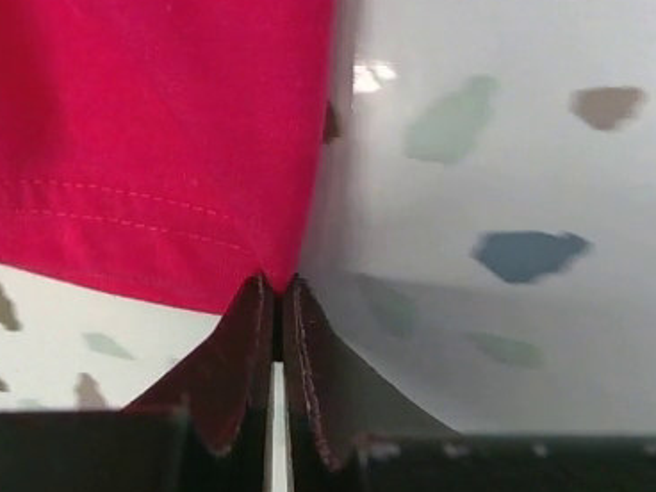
Point (x=528, y=385) closer than 65 mm to the lens? (Y/N) -> N
Point (x=628, y=382) closer than 80 mm to the lens? (Y/N) -> N
Point (x=585, y=227) closer than 200 mm to the lens? (Y/N) -> Y
Point (x=114, y=316) closer than 73 mm to the lens? (Y/N) -> N
Point (x=546, y=346) closer than 200 mm to the lens? (Y/N) -> Y
Point (x=476, y=248) closer than 70 mm to the lens? (Y/N) -> N
the depth at point (x=20, y=336)? -> 189 mm
Estimate the true distance between point (x=20, y=336) and point (x=585, y=227). -> 147 mm
